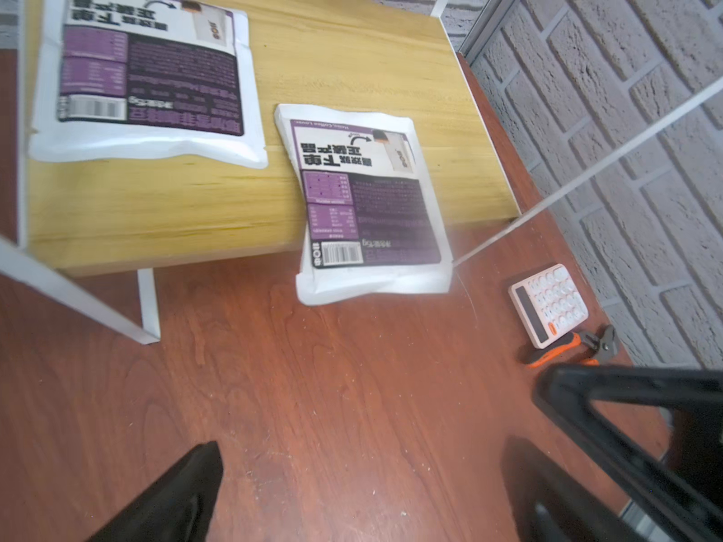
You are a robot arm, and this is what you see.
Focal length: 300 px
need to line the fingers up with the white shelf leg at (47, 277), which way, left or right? left
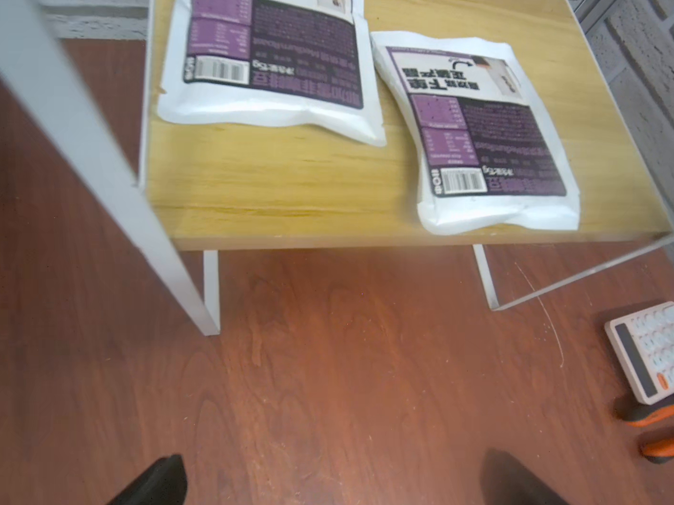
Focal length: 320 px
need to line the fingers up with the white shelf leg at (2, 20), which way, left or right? left
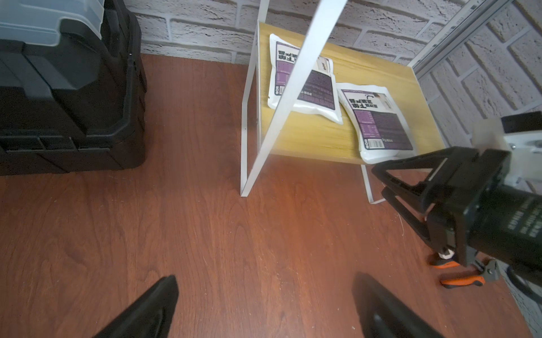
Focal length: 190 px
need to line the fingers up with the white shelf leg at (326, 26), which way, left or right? right
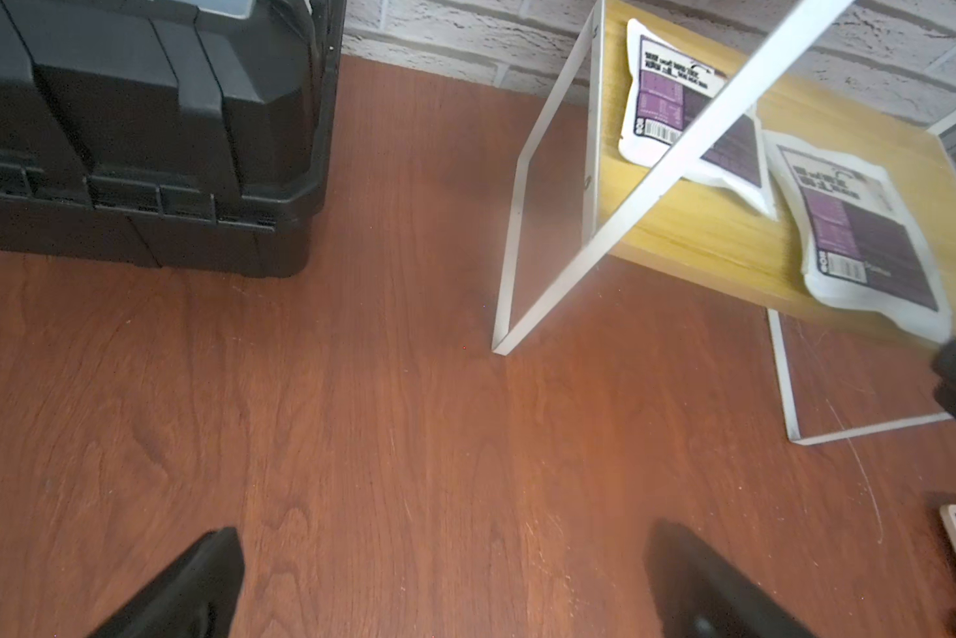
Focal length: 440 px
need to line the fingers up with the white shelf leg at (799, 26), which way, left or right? right
